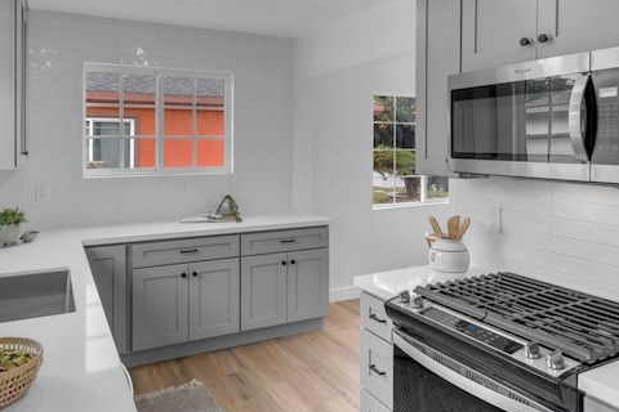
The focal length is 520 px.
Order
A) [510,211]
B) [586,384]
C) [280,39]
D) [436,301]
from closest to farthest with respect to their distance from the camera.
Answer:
[586,384] → [436,301] → [510,211] → [280,39]

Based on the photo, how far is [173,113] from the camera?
418 cm

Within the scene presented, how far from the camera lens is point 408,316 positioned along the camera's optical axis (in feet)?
6.23

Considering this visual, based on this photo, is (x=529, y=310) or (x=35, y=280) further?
(x=35, y=280)

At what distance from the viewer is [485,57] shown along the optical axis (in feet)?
6.73

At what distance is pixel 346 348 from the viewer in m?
3.80

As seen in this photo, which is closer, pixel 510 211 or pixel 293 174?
pixel 510 211

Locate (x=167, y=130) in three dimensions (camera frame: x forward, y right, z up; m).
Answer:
(4.17, -1.15, 0.61)

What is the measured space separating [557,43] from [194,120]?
9.87 feet

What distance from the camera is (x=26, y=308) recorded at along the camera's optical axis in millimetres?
2434

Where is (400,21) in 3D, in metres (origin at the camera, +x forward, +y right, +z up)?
(3.15, 0.56, 1.15)

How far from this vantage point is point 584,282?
2.01 meters

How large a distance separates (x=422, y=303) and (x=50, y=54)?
10.2ft

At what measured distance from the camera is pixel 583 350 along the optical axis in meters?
1.41

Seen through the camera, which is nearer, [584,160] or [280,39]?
[584,160]

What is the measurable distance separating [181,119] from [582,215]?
3111 mm

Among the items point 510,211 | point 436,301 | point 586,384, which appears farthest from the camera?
point 510,211

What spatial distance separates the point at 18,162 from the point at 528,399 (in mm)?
2509

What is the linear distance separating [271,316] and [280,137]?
5.04ft

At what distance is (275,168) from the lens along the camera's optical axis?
446 cm

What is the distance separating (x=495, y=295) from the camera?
1.95m

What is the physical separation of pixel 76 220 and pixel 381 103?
9.47 feet

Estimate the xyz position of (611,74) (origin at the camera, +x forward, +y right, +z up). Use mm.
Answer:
(1529, 913, 399)
